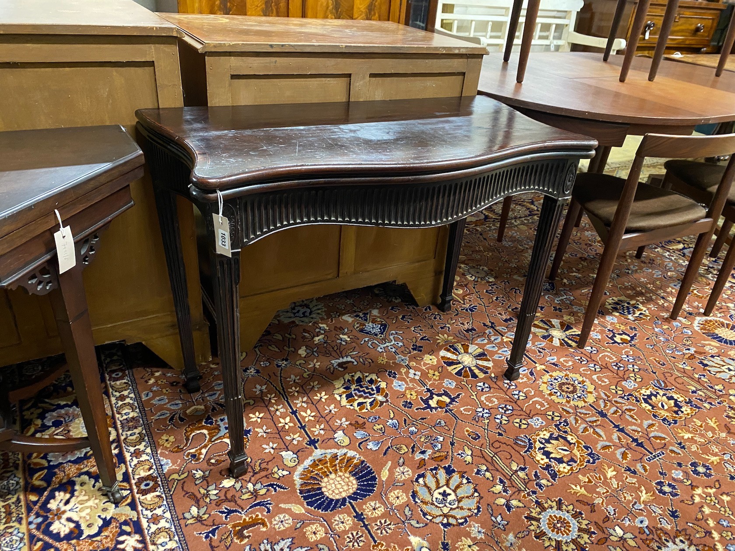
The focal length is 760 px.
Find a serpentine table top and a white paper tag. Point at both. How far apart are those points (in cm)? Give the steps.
Serpentine table top: pixel (345, 188), depth ≈ 156.3 cm
White paper tag: pixel (65, 249), depth ≈ 140.0 cm
Gap across the image ≈ 53.1 cm
Depth gap = 156.3 - 140.0 = 16.3 cm
Straight-line distance = √(gap across the image² + depth gap²) = √(53.1² + 16.3²) = 55.5 cm
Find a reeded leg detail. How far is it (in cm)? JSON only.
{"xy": [231, 355], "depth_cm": 164.4}
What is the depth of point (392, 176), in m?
1.563
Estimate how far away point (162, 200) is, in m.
1.806
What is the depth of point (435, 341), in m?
2.373
